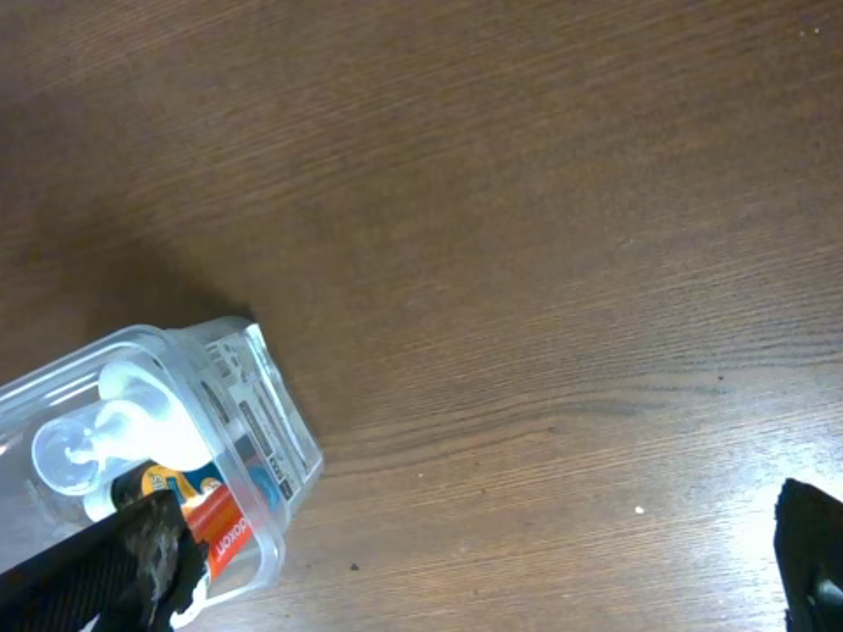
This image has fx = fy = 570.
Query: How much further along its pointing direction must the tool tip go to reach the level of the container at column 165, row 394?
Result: 13.6 cm
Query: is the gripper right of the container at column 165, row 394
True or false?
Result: true
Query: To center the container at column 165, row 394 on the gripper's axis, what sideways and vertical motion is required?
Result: left by 12.8 cm, down by 6.2 cm
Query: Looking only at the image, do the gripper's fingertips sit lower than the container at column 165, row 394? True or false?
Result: true
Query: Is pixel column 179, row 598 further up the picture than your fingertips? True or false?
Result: false
